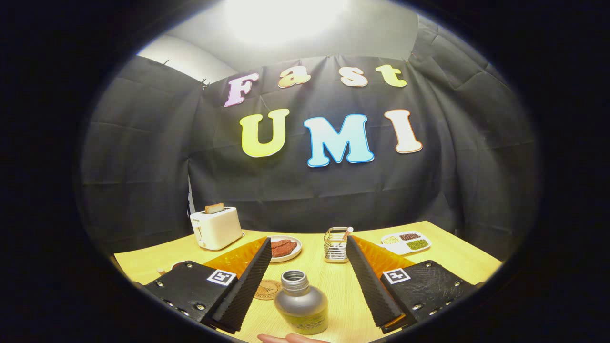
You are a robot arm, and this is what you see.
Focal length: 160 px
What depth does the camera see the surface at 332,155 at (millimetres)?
Maybe 754 mm.
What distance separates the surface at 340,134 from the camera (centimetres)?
Depth: 75.4 cm.
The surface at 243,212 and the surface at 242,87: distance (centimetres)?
It's about 103.2 cm.
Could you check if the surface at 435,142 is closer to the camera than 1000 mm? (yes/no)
yes
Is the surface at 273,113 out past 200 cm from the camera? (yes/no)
no
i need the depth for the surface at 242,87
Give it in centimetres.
It's 92.2 cm away.
